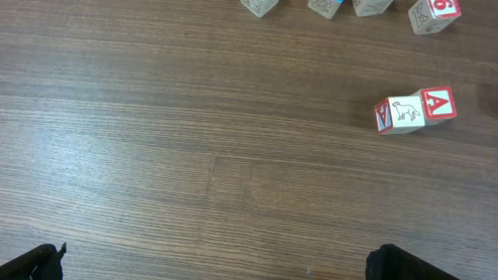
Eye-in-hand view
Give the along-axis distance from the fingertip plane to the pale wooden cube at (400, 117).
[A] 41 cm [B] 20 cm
[B] 20 cm
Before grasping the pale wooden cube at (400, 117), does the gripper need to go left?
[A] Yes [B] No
[B] No
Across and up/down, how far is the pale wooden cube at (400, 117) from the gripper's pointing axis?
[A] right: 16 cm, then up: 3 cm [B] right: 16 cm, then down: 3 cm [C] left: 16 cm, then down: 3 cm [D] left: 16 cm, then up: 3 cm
[B] right: 16 cm, then down: 3 cm
